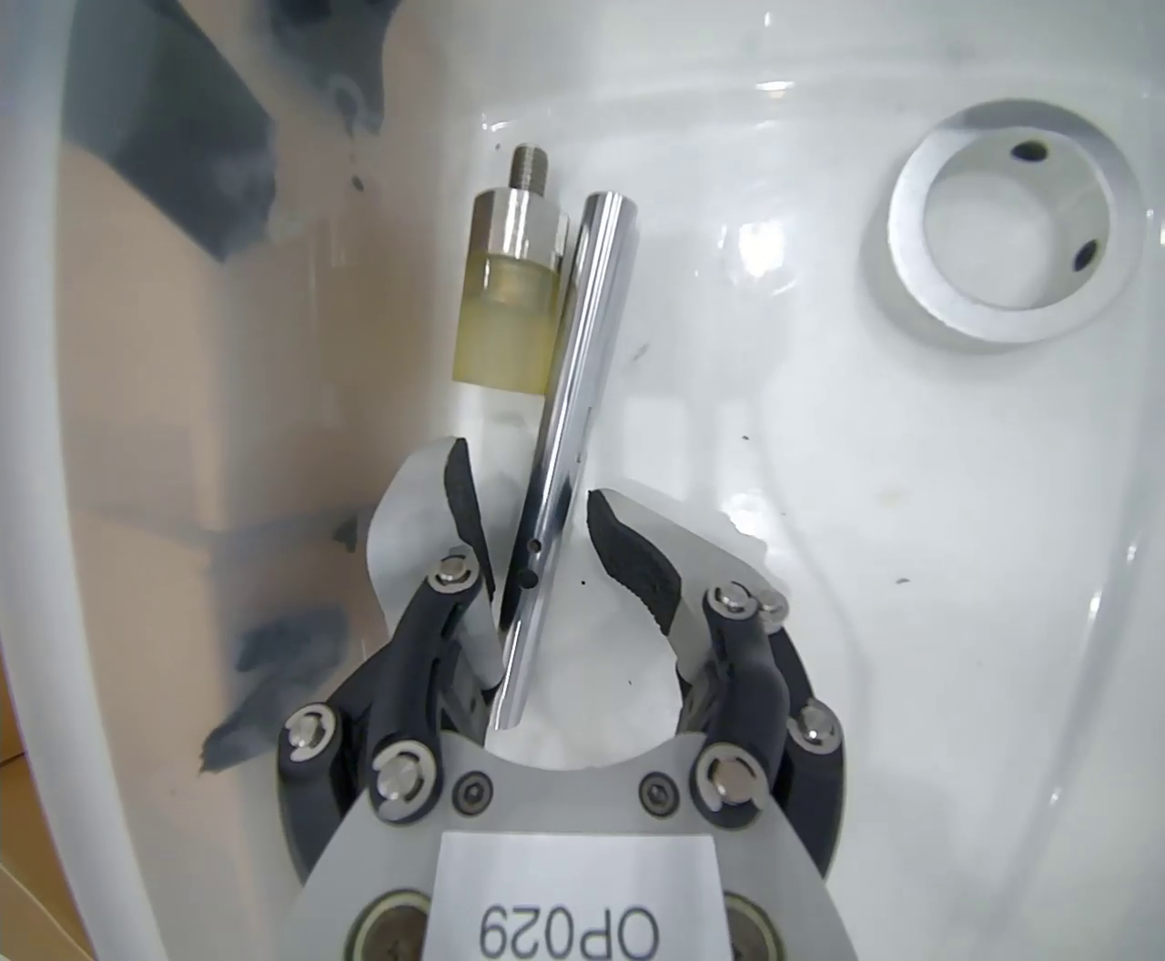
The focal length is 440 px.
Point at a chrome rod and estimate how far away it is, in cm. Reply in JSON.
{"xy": [601, 271], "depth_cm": 10.7}
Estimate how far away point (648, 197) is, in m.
0.108
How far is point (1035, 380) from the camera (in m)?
0.089
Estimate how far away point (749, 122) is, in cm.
9.9
